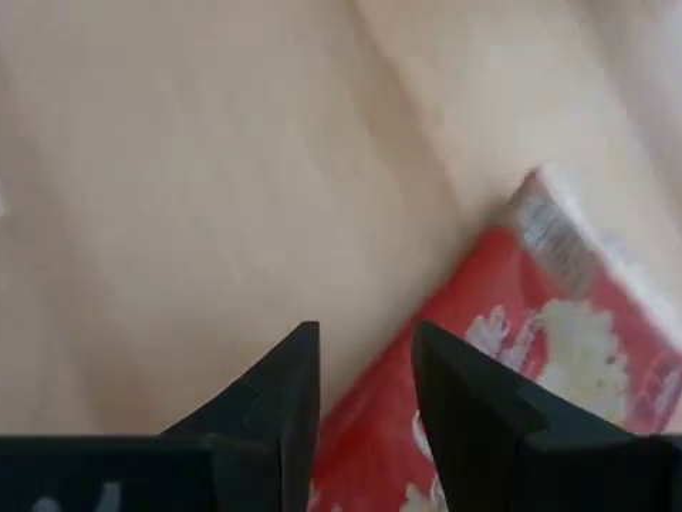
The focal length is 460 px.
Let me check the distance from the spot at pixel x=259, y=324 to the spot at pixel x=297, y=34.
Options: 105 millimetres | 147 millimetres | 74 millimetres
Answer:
105 millimetres
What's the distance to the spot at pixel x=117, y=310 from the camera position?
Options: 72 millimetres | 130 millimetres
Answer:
130 millimetres
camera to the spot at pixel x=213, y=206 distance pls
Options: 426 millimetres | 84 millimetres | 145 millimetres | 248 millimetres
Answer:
145 millimetres
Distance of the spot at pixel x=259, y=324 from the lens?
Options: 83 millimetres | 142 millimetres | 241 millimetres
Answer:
142 millimetres
